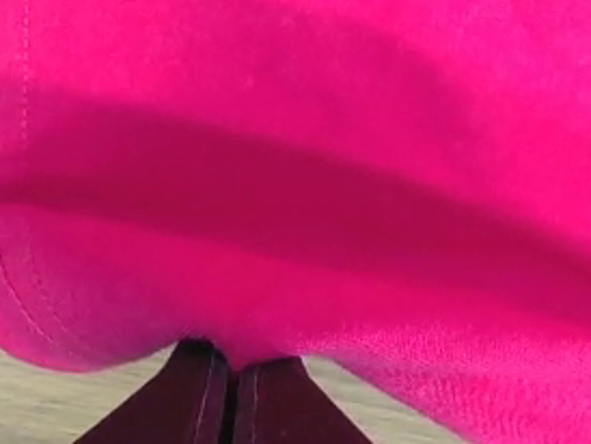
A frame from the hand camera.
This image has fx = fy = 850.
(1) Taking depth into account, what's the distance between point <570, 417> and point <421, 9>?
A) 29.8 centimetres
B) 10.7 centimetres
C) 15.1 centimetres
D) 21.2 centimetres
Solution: B) 10.7 centimetres
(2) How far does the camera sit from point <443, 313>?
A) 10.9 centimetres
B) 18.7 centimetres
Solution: B) 18.7 centimetres
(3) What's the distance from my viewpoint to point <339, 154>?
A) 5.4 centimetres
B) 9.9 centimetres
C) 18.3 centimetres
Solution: C) 18.3 centimetres
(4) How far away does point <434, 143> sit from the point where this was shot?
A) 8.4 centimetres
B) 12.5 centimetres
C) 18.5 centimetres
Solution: C) 18.5 centimetres
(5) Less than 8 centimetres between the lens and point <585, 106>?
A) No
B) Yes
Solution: A) No
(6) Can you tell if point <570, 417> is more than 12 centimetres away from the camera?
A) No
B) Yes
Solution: B) Yes
